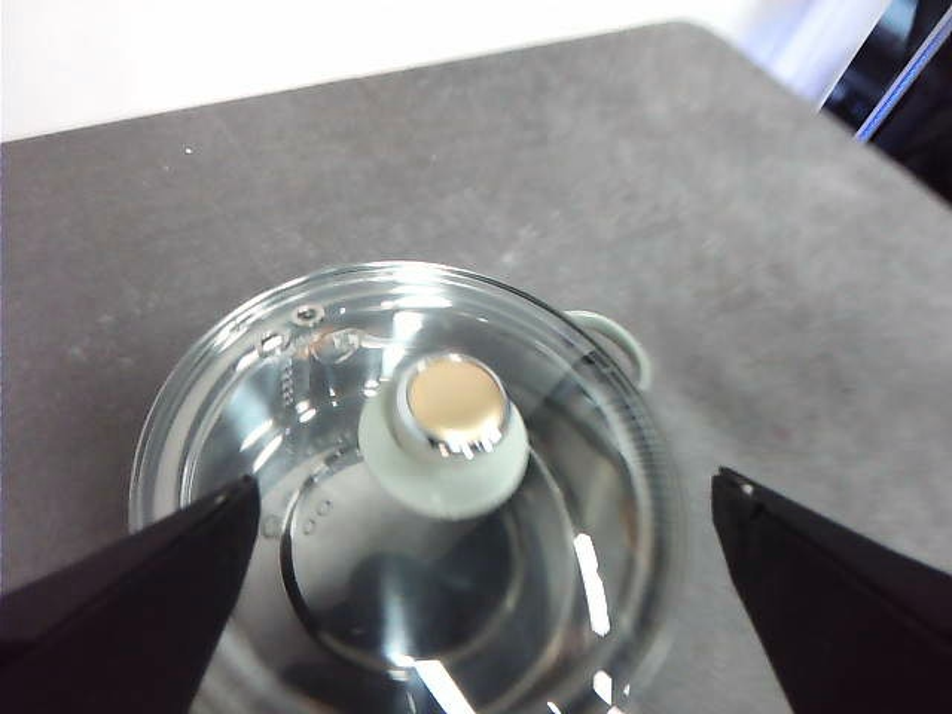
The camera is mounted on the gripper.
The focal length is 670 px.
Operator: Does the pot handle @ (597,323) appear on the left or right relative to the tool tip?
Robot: right
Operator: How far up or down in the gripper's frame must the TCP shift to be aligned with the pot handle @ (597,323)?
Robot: down by 0.050 meters
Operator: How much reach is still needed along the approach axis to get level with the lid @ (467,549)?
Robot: approximately 0.221 meters
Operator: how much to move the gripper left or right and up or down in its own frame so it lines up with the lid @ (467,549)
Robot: left by 0.011 meters / down by 0.175 meters
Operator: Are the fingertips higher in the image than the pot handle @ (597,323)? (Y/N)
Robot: N
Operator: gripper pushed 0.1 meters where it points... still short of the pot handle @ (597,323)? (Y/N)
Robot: Y
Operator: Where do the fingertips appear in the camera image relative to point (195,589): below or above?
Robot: above
